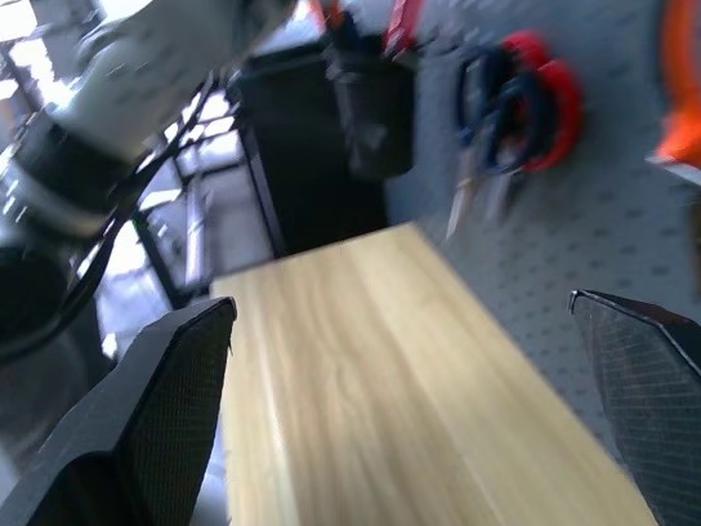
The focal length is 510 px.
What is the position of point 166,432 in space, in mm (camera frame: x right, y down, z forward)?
(-26, 24, 71)

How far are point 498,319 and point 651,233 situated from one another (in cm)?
25.2

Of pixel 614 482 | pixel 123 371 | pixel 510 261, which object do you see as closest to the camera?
pixel 123 371

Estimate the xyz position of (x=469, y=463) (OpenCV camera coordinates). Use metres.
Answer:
(0.093, 0.156, 0.392)

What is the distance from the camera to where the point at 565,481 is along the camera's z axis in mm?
367

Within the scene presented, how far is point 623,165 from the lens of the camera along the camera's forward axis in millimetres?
273

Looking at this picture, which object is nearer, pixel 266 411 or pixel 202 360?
pixel 202 360

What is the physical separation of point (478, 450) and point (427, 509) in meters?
0.065

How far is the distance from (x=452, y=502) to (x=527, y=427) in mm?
90

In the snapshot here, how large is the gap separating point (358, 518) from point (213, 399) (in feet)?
1.076

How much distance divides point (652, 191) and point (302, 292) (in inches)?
16.88

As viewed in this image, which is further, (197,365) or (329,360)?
(329,360)

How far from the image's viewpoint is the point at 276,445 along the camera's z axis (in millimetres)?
441

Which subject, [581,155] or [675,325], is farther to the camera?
[581,155]

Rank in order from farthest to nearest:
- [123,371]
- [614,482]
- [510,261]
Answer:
[510,261] > [614,482] > [123,371]

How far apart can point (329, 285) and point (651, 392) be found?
551 millimetres

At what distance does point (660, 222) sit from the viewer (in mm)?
259

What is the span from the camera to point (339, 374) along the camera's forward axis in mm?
498

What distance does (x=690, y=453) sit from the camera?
0.225 ft

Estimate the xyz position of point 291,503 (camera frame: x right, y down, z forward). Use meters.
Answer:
(-0.046, 0.188, 0.394)

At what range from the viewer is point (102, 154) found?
0.260 metres

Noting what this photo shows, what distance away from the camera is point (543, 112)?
29.7cm

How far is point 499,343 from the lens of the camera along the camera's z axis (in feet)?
1.615
